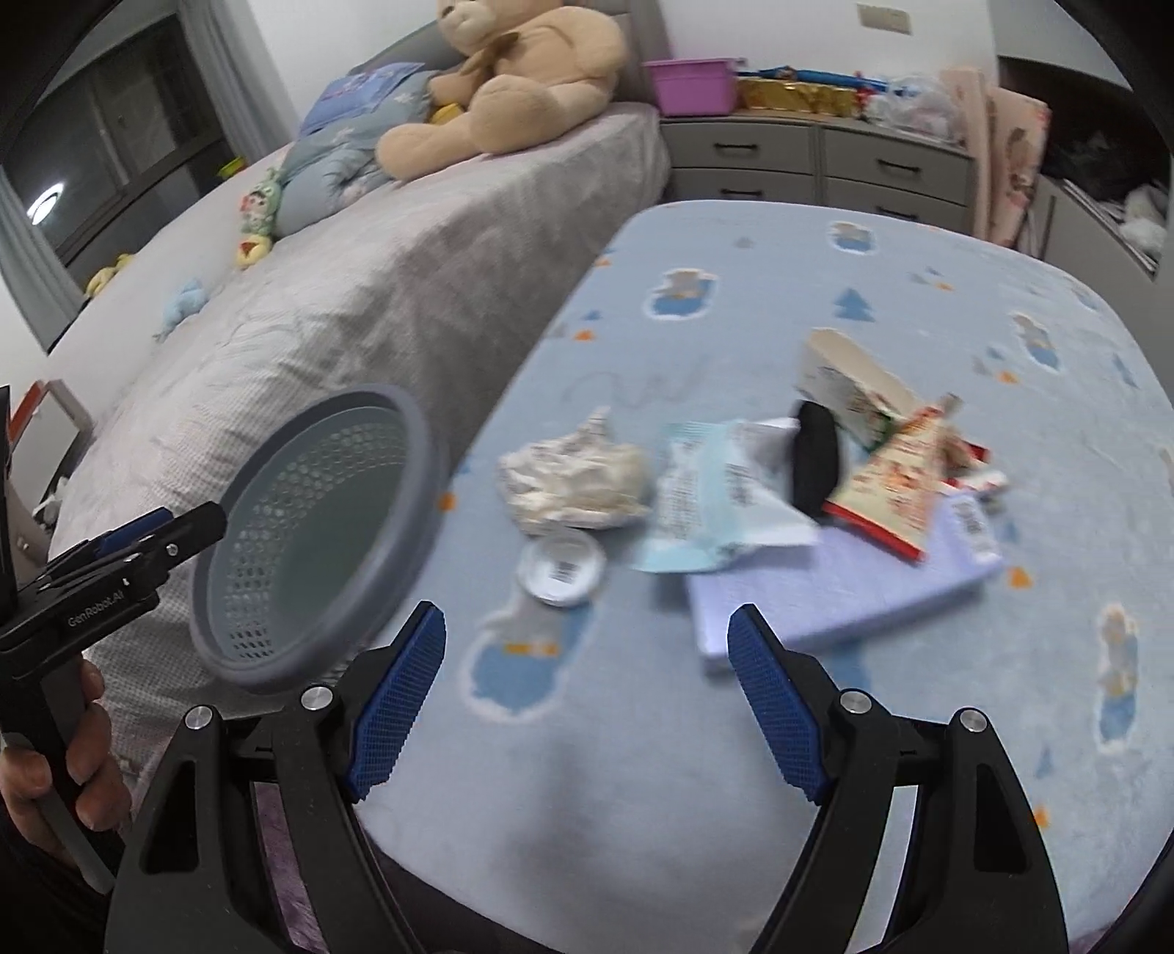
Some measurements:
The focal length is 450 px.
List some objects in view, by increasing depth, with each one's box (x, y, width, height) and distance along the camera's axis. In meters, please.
- red snack wrapper: [825, 396, 133, 165]; 0.161 m
- light blue plastic wrapper: [633, 420, 184, 153]; 0.178 m
- black oval object: [791, 401, 51, 119]; 0.192 m
- crumpled white tissue: [498, 408, 152, 127]; 0.211 m
- white cardboard box: [798, 328, 126, 123]; 0.217 m
- round white lid: [518, 528, 88, 80]; 0.228 m
- bed: [54, 0, 614, 780]; 0.563 m
- gray drawer cabinet: [663, 122, 151, 53]; 0.889 m
- gray drawer cabinet: [826, 178, 143, 54]; 0.910 m
- gray drawer cabinet: [670, 168, 147, 36]; 1.105 m

